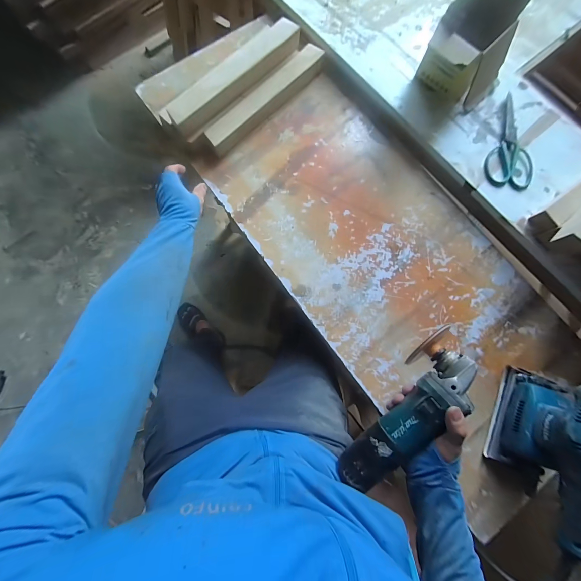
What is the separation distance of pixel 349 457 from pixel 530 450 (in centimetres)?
33.0

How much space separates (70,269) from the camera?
133.1 centimetres

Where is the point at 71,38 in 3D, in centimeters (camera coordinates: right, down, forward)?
(-110.0, -126.5, 134.8)

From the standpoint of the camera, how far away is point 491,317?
1.884ft

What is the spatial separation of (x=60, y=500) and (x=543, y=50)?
3.892 feet

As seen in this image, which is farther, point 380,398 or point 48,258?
point 48,258

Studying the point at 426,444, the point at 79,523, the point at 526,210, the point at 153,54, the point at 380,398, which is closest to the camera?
the point at 79,523

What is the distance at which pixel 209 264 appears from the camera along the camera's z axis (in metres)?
1.34

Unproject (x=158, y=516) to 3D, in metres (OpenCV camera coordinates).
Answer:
(-0.099, 0.169, 0.201)

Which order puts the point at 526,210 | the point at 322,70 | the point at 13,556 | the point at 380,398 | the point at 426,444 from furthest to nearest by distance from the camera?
1. the point at 322,70
2. the point at 526,210
3. the point at 380,398
4. the point at 426,444
5. the point at 13,556

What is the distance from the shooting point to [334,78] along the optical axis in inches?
26.28

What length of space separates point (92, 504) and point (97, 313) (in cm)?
17.9

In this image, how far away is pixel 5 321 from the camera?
1290mm

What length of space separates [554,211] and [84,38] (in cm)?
214.0

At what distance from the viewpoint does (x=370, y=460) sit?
40.4cm

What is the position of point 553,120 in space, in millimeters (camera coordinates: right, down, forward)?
(607, -392, 620)

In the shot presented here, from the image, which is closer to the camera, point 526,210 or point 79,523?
point 79,523

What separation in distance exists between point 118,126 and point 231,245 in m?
0.91

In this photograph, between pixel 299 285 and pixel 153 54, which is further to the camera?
pixel 153 54

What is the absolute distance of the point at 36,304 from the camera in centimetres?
131.0

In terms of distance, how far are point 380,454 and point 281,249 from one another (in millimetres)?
416

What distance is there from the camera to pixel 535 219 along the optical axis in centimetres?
55.9

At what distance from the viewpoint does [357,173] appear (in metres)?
0.63
